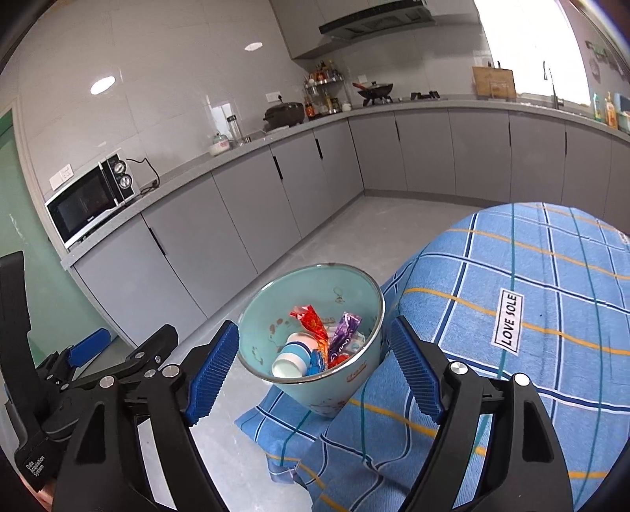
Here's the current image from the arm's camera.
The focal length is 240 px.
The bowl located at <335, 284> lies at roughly 0.422 m from the camera.
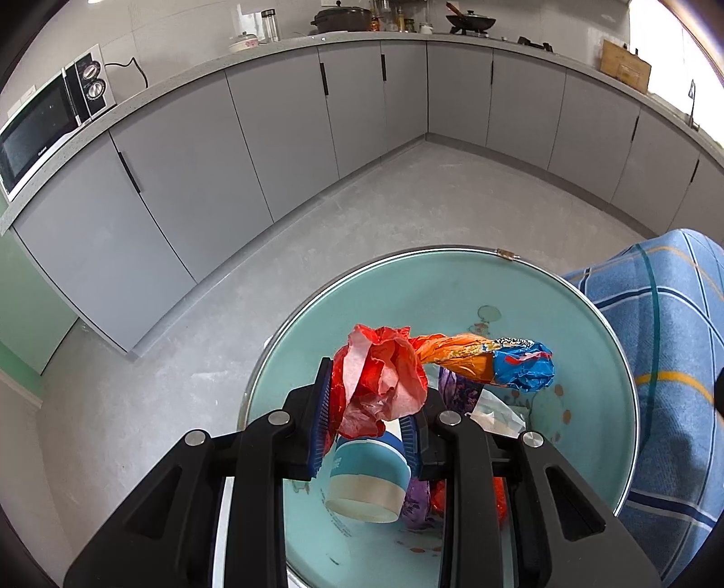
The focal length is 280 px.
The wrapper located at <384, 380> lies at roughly 0.085 m from the camera.
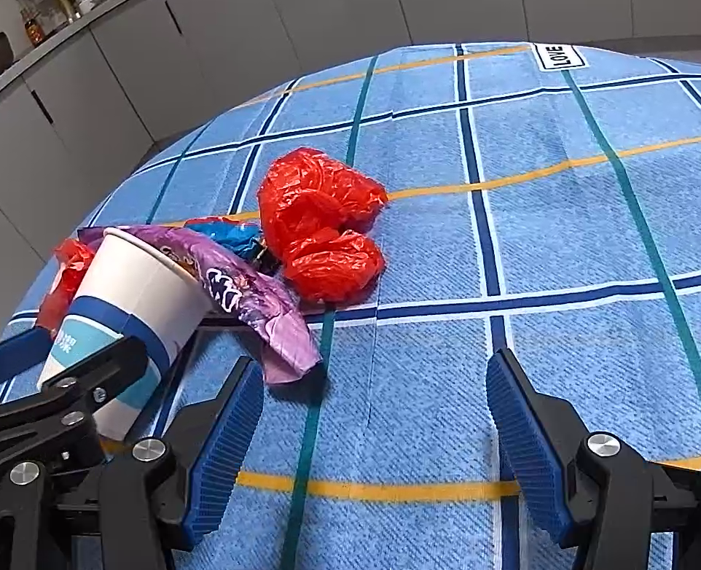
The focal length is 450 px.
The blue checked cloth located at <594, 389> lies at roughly 0.145 m from the camera.
